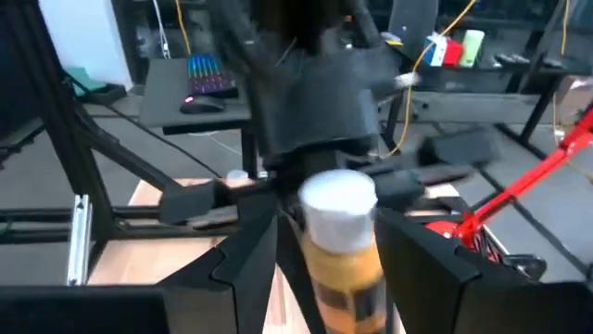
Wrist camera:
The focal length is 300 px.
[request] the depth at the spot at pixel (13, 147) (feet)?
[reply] Roughly 7.6 feet.
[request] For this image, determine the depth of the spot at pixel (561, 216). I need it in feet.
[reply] Somewhere near 6.5 feet.
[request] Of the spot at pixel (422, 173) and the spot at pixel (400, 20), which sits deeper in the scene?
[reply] The spot at pixel (400, 20) sits farther back.
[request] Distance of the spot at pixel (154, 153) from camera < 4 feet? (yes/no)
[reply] No.
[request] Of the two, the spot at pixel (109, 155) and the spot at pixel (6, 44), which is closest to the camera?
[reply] It's the spot at pixel (6, 44).
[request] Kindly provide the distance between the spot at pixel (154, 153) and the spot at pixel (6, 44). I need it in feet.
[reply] About 6.7 feet, straight-line.
